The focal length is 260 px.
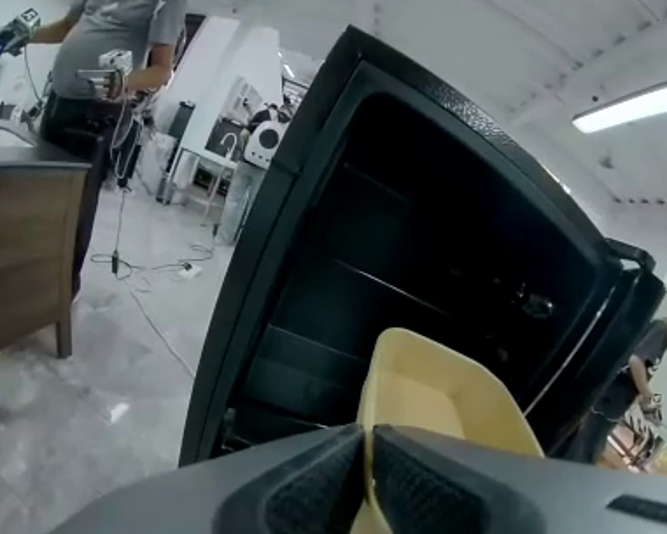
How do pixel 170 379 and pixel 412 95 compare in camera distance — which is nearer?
pixel 412 95

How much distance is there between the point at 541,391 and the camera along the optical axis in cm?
23.3

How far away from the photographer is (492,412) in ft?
0.490

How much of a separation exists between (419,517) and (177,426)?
109.6 cm

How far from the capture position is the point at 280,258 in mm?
196

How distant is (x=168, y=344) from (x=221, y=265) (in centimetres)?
117.5

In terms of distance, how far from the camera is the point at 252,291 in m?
0.200

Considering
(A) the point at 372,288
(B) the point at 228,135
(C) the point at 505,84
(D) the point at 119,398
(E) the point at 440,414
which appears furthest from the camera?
(B) the point at 228,135

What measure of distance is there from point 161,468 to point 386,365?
3.130ft

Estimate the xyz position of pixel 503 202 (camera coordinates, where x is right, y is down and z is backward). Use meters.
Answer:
(0.150, -0.062, -0.209)

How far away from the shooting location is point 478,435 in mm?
145

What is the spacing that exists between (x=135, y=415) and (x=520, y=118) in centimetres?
394.4

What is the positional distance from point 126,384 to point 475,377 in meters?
1.233

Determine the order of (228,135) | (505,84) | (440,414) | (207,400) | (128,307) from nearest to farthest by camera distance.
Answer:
(440,414) → (207,400) → (128,307) → (505,84) → (228,135)

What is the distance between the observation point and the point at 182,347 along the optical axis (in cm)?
120.9

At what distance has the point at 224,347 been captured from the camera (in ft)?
0.694

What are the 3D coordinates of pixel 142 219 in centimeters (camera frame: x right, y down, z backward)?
(-190.1, -50.5, -237.3)

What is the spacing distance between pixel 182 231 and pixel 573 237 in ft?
9.753

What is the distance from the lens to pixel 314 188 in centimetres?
18.4

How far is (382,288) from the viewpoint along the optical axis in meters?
0.288

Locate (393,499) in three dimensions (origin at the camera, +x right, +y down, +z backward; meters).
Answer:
(0.022, 0.091, -0.078)

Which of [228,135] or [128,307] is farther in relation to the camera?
[228,135]

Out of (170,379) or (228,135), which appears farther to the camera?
(228,135)
